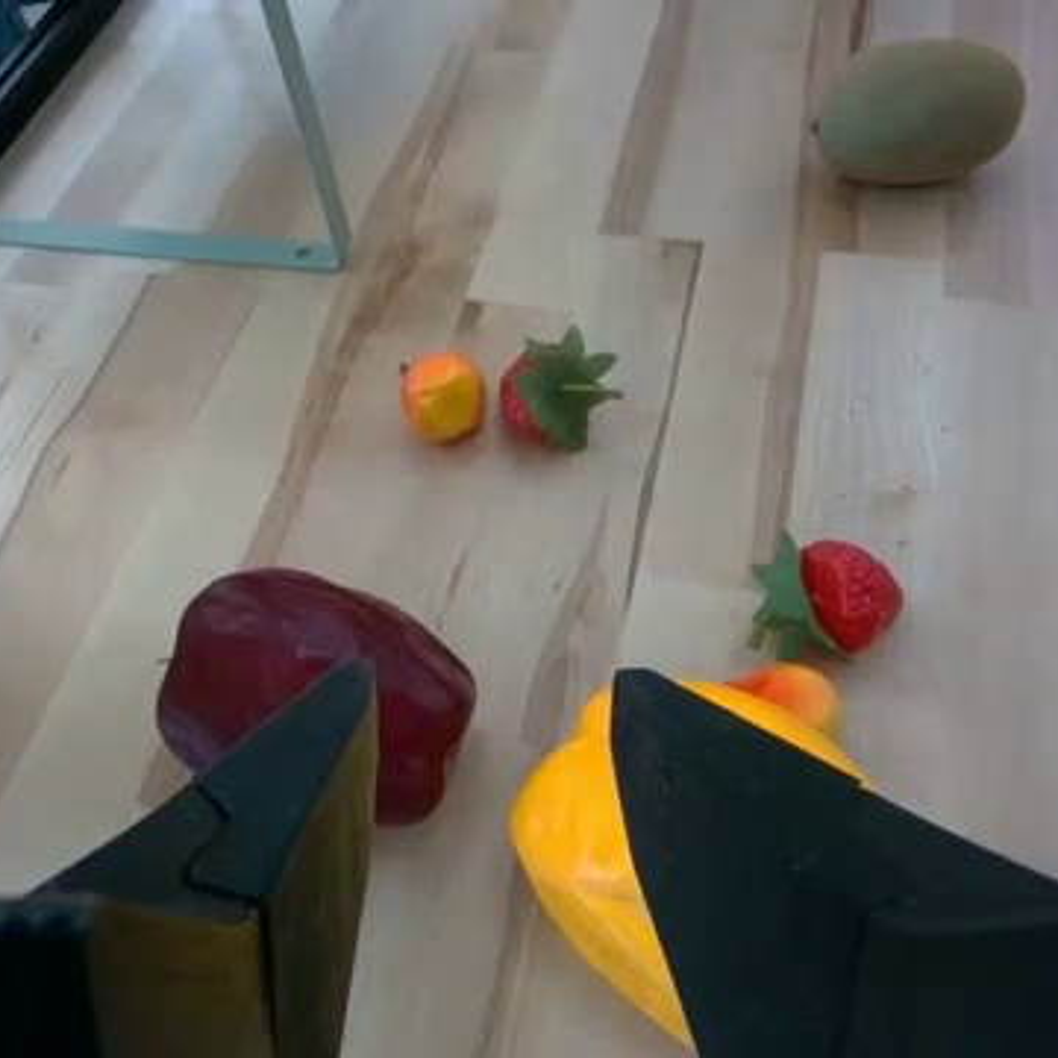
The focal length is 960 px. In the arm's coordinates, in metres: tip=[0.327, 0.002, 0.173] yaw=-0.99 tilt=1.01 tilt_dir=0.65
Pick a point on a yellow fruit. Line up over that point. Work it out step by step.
Yellow fruit: pixel (586, 836)
Where the gripper would land: (527, 1009)
Error right in the picture ≈ 0.015 m
Error up in the picture ≈ 0.021 m
Picture right, in the arm's axes = (cos(yaw), sin(yaw)) = (cos(-0.99), sin(-0.99)) = (0.549, -0.836)
Picture up, in the arm's axes = (-sin(yaw), cos(yaw)) = (0.836, 0.549)
Move = error right × picture right + error up × picture up = 0.015 × (0.549, -0.836) + 0.021 × (0.836, 0.549) = (0.026, -0.001) m
New position = tip + move = (0.327, 0.002) + (0.026, -0.001) = (0.353, 0.001) m
Distance to move = √(0.026² + (-0.001)²) = 0.026 m
Lined up before the move (within 0.02 m)? 0.026 ≥ 0.02, so no
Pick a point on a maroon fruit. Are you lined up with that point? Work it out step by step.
Maroon fruit: pixel (257, 656)
Where the gripper would land: (527, 1009)
Error right in the picture ≈ -0.061 m
Error up in the picture ≈ 0.071 m
Picture right, in the arm's axes = (cos(yaw), sin(yaw)) = (cos(-0.99), sin(-0.99)) = (0.549, -0.836)
Picture up, in the arm's axes = (-sin(yaw), cos(yaw)) = (0.836, 0.549)
Move = error right × picture right + error up × picture up = -0.061 × (0.549, -0.836) + 0.071 × (0.836, 0.549) = (0.026, 0.090) m
New position = tip + move = (0.327, 0.002) + (0.026, 0.090) = (0.353, 0.092) m
Distance to move = √(0.026² + 0.090²) = 0.094 m
Lined up (within 0.02 m)? 0.094 ≥ 0.02, so no
